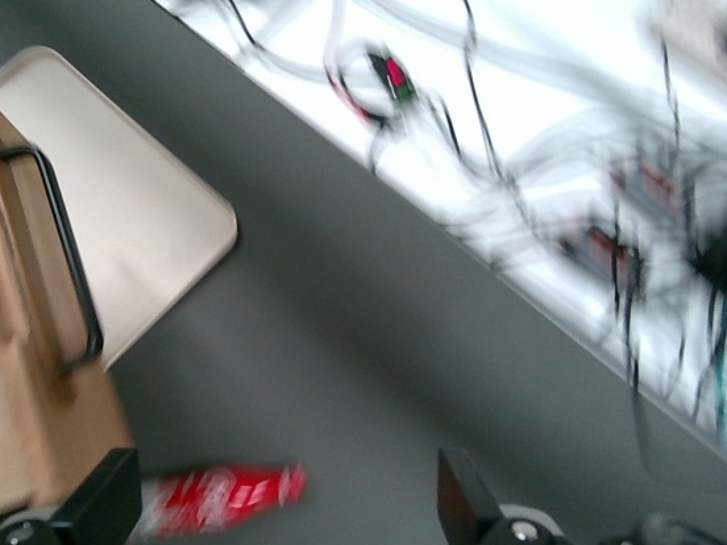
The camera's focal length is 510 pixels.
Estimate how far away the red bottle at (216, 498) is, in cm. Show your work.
Physical span: about 6.5 cm
Endpoints: (212, 467), (220, 529)
Span in the image = sqrt((220 - 212)^2 + (529 - 467)^2) = 63 px
Depth = focal length * physical span / span in the image = 510 * 6.5 / 63 = 52.6 cm
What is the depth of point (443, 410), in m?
0.574
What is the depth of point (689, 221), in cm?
61.1
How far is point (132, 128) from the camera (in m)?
0.638
